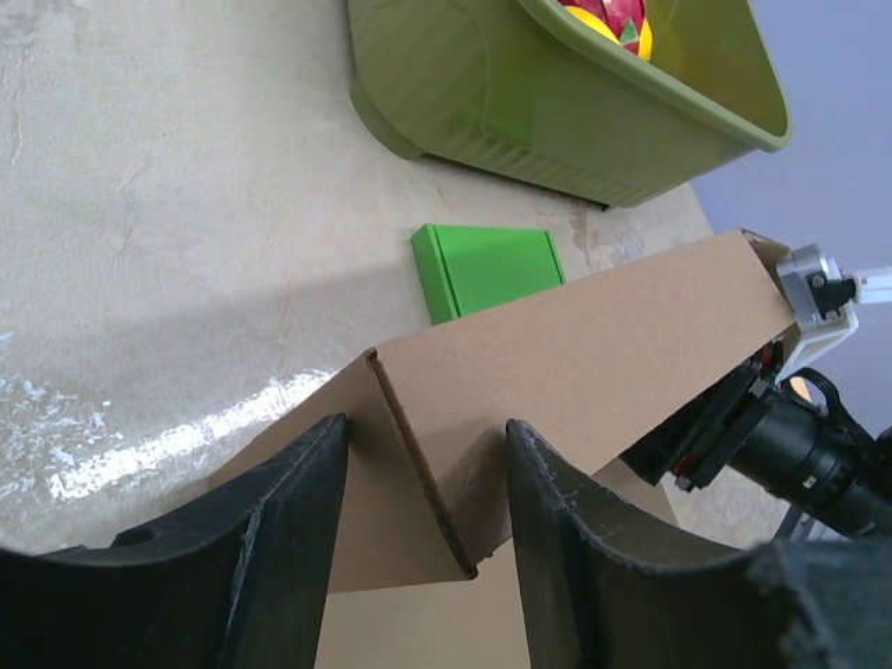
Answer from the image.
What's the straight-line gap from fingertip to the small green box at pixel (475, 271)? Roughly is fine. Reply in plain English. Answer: From the end effector fingertips to the small green box at pixel (475, 271) it is 10 inches.
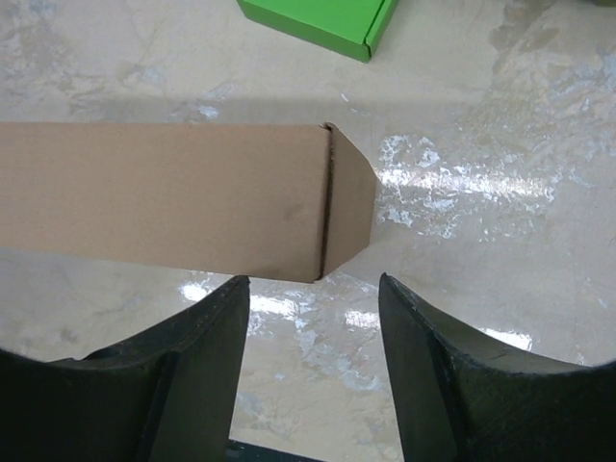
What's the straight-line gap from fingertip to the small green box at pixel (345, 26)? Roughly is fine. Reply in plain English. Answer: From the end effector fingertips to the small green box it is 9 inches.
